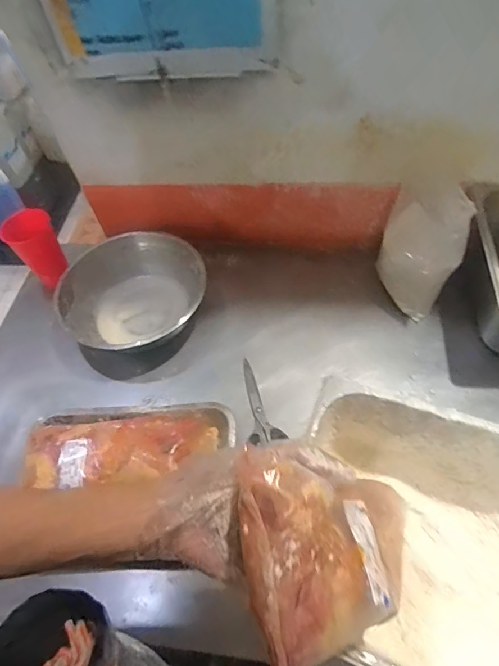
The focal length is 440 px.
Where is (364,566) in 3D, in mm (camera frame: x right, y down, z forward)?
(82, 166, 311)

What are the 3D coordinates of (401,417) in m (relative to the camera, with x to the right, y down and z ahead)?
(0.182, 0.101, 0.523)

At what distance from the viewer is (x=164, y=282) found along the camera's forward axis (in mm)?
820

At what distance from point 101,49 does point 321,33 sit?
300mm

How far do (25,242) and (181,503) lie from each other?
65.8cm

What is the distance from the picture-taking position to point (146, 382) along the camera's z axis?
71.2cm

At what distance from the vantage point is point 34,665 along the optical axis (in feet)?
0.963

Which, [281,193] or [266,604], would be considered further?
[281,193]

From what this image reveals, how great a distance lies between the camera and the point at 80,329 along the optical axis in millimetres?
758

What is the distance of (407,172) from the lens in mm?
710

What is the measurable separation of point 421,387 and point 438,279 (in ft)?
0.567

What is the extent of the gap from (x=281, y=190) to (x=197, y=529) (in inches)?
23.13

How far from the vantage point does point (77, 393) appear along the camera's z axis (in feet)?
2.372

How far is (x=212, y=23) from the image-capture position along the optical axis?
666mm

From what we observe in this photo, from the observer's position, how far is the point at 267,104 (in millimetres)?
632

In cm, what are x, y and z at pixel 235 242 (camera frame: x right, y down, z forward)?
(-2.7, -17.7, 85.7)

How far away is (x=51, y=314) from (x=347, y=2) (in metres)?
0.643

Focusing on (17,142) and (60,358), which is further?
(17,142)

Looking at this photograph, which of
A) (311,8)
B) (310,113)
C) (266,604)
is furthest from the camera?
(310,113)

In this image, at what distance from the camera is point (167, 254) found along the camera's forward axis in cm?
80.2

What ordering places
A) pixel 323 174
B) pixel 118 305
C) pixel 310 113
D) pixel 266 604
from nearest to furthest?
pixel 266 604 → pixel 310 113 → pixel 323 174 → pixel 118 305

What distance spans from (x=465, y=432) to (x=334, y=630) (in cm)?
29.9

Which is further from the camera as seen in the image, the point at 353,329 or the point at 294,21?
the point at 353,329
